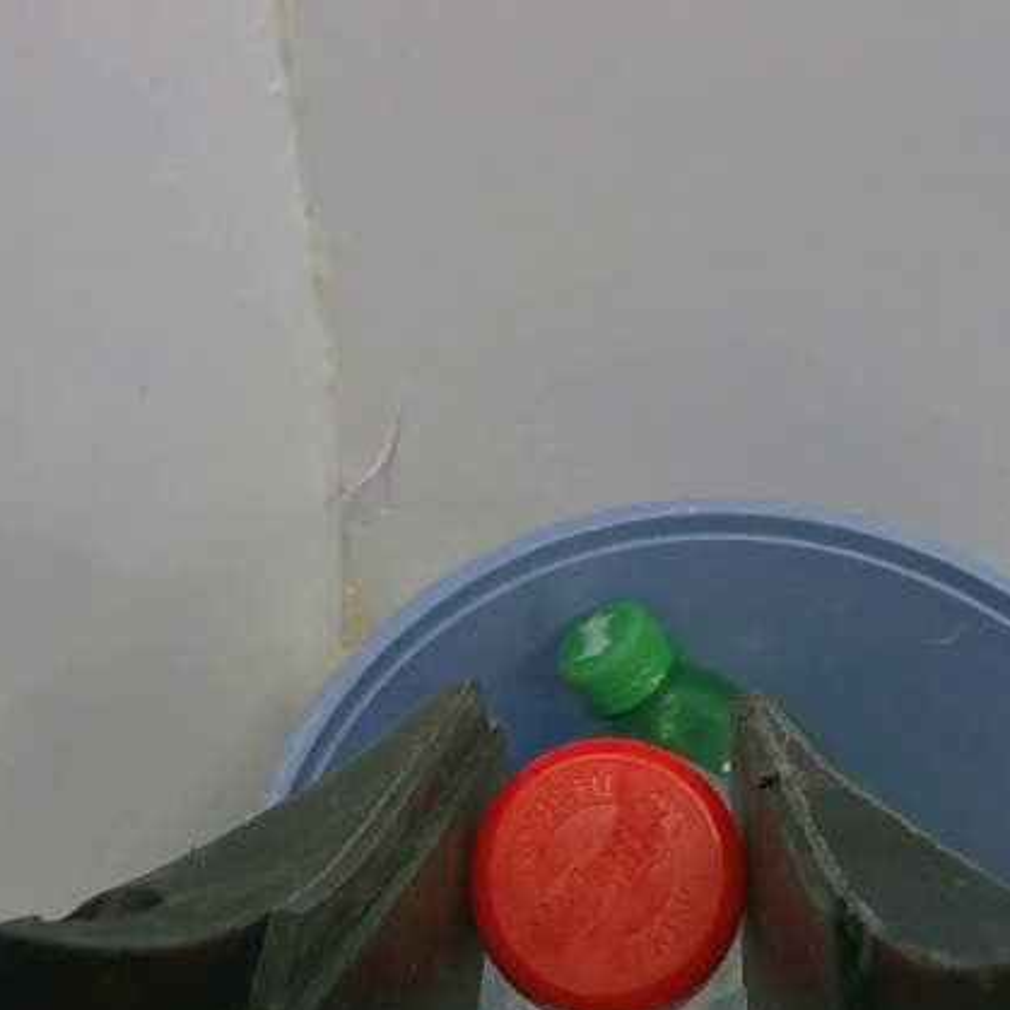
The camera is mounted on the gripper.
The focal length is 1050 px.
> If the true camera distance of the green cap at (618, 656) were mistakenly recorded as the distance of the red cap at (603, 854), would the recorded value for the red cap at (603, 854) be too low or too high? Answer in JSON.
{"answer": "too high"}
> If the camera may only move in a straight line, which of the green bottle at (661, 700) or the red cap at (603, 854) is the longer trip to bump? Answer in JSON.
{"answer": "the green bottle"}
> Pushed sideways the short way to the frame's border, which border does the blue bin at (972, 709) hit, right or left? Answer in JSON.
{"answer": "right"}
